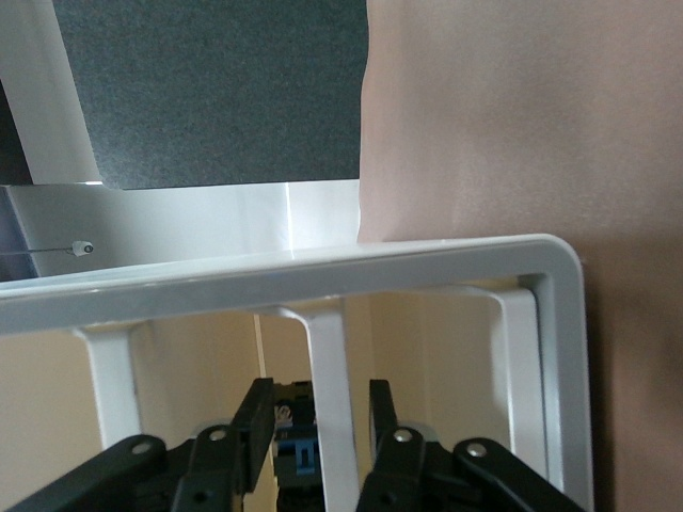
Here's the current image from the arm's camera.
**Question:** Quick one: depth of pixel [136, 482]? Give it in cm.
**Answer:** approx. 10.1 centimeters

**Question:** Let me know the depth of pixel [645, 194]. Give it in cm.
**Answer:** approx. 12.0 centimeters

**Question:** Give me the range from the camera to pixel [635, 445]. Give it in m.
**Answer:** approx. 0.130 meters

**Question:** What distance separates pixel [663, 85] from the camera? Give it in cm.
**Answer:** approx. 11.2 centimeters

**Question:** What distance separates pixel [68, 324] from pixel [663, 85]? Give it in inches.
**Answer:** approx. 7.1 inches

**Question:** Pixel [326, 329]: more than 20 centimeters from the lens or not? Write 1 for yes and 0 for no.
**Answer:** 0

